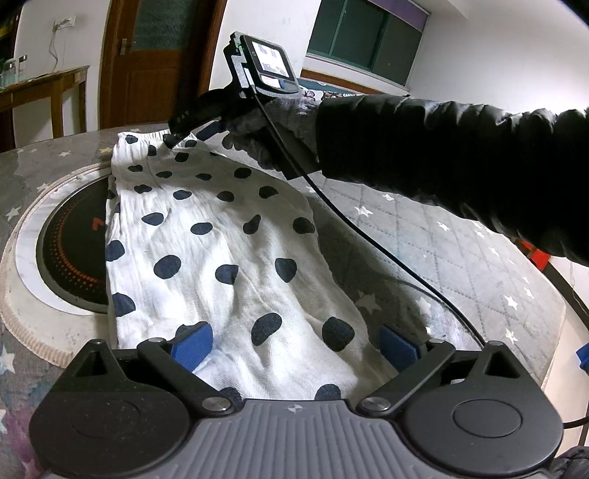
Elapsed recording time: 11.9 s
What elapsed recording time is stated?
11.9 s
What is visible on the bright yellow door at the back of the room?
The door at the back is brown rather than bright yellow, and it has a dark panel in its upper part.
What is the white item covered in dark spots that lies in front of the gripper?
It is a piece of polka-dot cloth.
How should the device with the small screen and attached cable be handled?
Grip its body without tugging the cable.
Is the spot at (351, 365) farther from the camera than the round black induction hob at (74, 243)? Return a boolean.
false
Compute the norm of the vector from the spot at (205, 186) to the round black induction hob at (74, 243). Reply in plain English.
roughly 15.2 centimetres
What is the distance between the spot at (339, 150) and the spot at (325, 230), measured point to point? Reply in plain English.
~8.3 centimetres
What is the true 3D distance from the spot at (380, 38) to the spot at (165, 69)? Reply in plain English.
Around 261.2 centimetres.
